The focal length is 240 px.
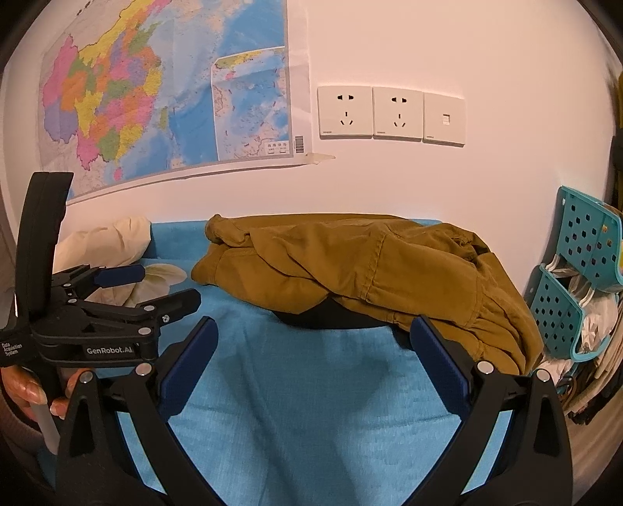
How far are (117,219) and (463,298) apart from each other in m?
0.696

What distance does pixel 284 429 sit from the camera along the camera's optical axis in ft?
0.494

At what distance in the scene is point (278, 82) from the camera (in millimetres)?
315

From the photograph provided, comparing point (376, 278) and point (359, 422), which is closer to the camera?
point (359, 422)

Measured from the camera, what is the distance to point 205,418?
15.4 centimetres

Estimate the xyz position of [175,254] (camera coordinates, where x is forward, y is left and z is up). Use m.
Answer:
(0.451, 0.289, 0.003)

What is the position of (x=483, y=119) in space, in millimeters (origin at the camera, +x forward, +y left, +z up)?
(274, -288, 229)

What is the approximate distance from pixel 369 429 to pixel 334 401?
0.132 ft

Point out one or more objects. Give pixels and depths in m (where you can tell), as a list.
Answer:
- crumpled olive-brown garment (370, 265)
- cream cloth (105, 241): 0.334 m
- blue bedspread (312, 389): 0.187 m
- teal perforated rack (576, 280)
- dark garment (327, 315): 0.258 m

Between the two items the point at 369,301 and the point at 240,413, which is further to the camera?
the point at 369,301

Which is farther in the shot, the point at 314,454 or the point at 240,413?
the point at 240,413

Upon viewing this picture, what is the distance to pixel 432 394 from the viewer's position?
16.7cm

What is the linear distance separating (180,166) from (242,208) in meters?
0.162

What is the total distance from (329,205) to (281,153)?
0.116 metres

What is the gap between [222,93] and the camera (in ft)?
1.081

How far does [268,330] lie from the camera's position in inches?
10.23

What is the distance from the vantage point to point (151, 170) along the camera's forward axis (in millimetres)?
397

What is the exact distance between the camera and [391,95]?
0.977ft
